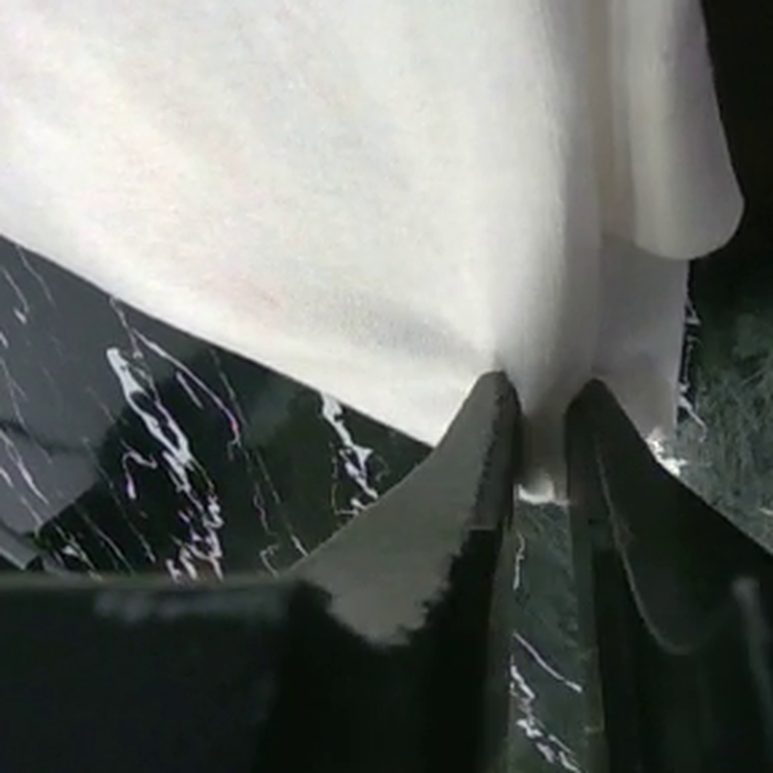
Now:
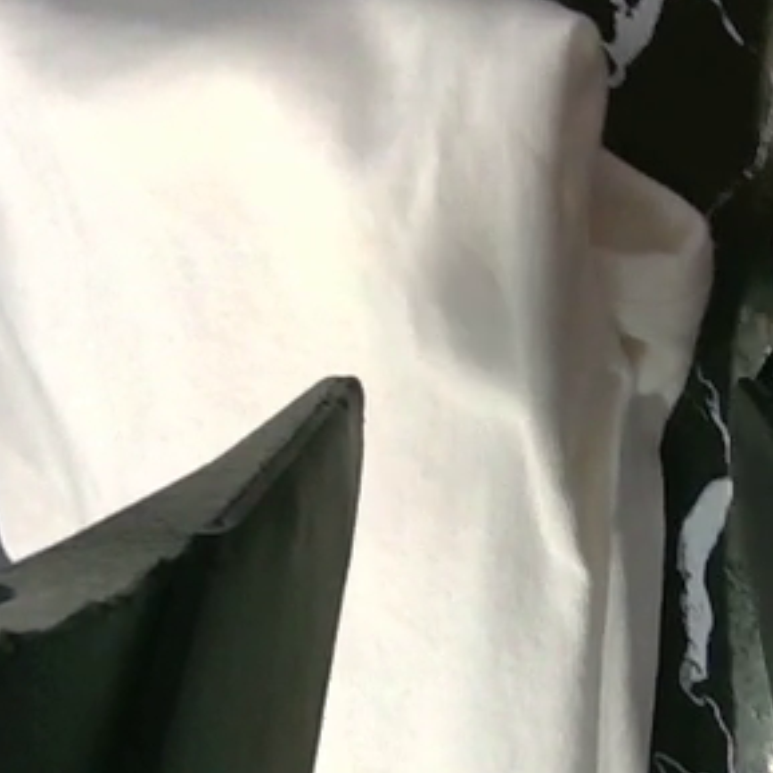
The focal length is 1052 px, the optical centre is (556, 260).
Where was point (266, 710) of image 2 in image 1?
on the gripper
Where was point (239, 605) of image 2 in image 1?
on the gripper
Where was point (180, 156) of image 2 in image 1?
out of view
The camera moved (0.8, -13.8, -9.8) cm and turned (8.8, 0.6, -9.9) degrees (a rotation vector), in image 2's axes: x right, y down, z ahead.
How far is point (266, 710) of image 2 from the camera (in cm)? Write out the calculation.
Same point in image 1: it moves with the camera, so can't triangulate
Depth by eye ≈ 9.7 cm
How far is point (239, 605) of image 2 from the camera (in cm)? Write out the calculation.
Same point in image 1: it moves with the camera, so can't triangulate
Depth by eye ≈ 9.0 cm
